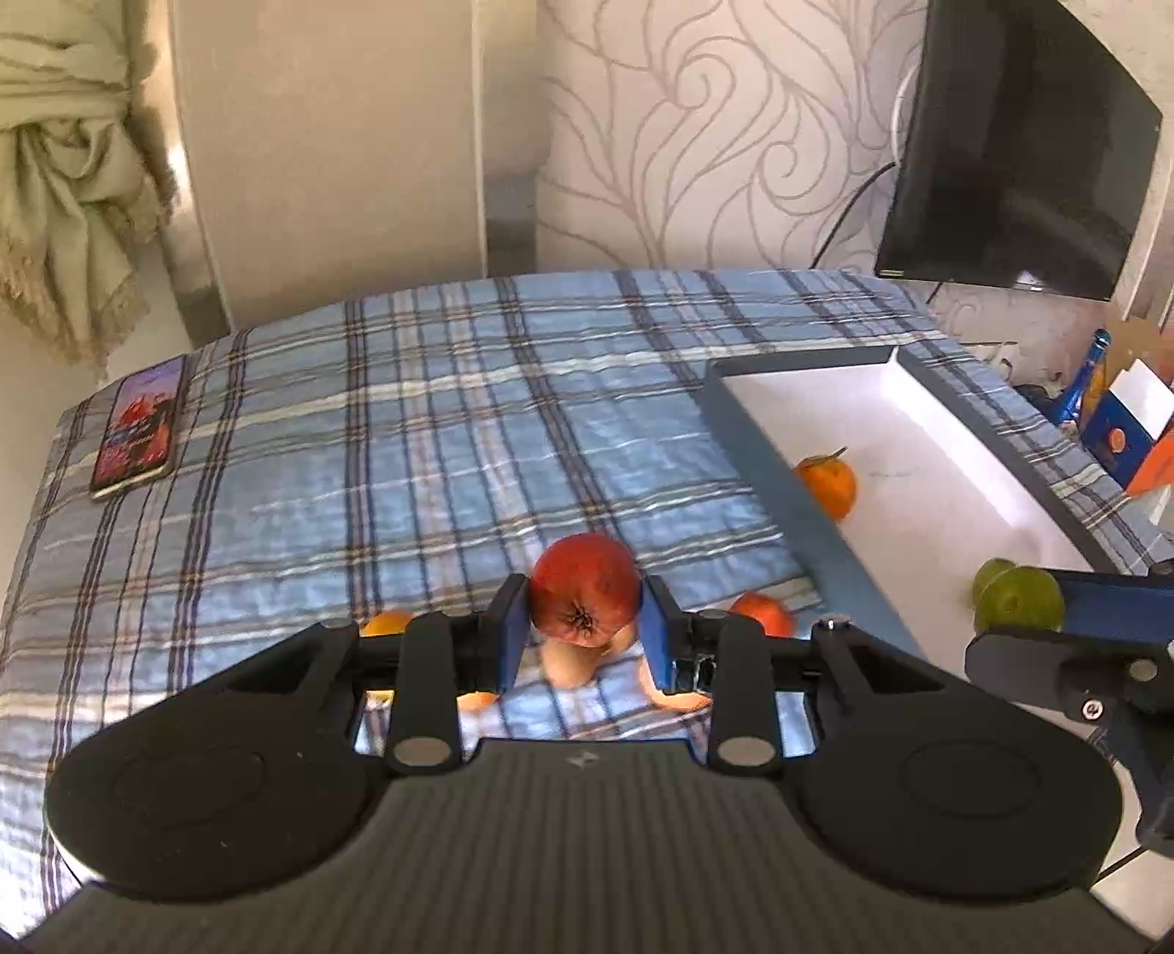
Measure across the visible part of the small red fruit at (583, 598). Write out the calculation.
Real span ≈ 2.9 cm
Edge pixels: (580, 645), (589, 533)
Span in pixels = √((589 - 580)² + (645 - 533)²) = 112 px
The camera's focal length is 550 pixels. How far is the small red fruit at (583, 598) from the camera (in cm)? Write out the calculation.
Depth = focal length · real span / span in pixels = 550 · 2.9 / 112 = 14.2 cm
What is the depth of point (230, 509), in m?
0.276
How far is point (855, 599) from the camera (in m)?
0.214
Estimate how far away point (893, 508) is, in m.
0.288
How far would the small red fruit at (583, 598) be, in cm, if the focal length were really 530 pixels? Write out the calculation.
Depth = focal length · real span / span in pixels = 530 · 2.9 / 112 = 13.7 cm
